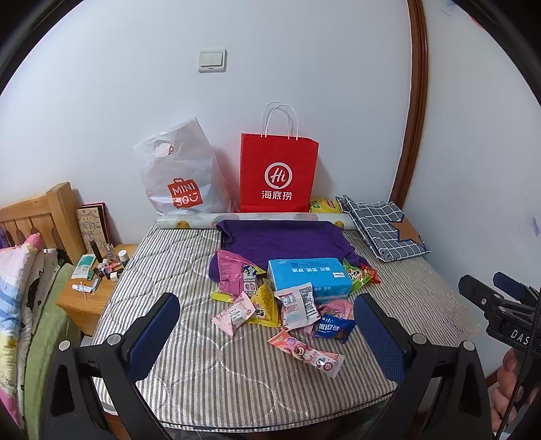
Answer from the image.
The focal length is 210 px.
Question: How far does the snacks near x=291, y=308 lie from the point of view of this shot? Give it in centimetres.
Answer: About 31.9cm.

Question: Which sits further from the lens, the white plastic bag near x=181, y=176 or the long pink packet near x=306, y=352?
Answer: The white plastic bag.

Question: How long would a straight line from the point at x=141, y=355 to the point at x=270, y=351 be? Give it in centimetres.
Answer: About 27.7cm.

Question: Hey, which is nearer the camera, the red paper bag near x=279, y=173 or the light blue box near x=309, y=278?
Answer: The light blue box.

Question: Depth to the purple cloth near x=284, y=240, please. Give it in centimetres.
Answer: About 57.7cm.

